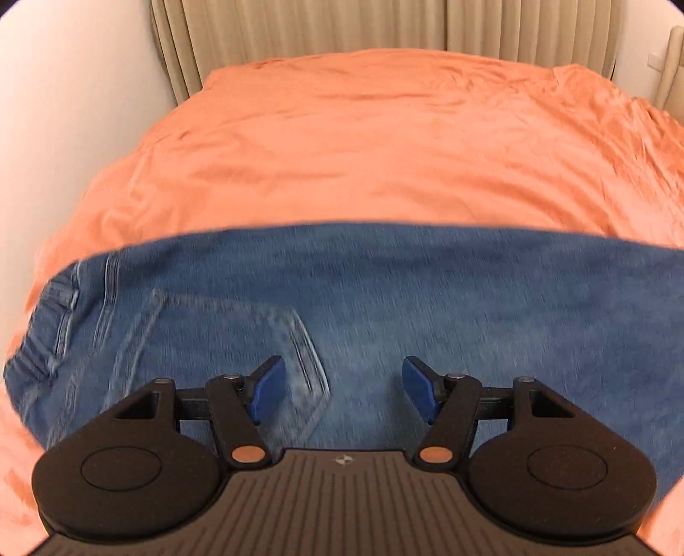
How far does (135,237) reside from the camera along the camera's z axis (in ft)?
1.07

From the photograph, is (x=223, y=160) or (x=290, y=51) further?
(x=290, y=51)

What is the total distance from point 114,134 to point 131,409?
1.42 metres

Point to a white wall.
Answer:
(64, 128)

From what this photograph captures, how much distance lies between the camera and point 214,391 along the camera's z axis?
0.297 feet

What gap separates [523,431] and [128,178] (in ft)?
1.85

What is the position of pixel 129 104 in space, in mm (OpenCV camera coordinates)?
(-955, -823, 1008)

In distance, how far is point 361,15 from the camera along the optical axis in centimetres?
107.1

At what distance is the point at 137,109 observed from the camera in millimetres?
1074

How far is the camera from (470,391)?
0.09 metres

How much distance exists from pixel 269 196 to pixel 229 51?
1389 millimetres

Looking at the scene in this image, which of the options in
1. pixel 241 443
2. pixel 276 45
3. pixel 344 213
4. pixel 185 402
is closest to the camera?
pixel 241 443

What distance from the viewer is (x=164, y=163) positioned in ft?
1.37

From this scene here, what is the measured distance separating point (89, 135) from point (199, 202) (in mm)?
1023

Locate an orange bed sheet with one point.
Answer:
(364, 149)

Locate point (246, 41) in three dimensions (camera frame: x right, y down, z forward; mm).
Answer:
(-464, -1169, 1130)

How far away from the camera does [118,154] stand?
39.56 inches

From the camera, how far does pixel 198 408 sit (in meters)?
0.09

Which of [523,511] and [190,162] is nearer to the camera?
[523,511]
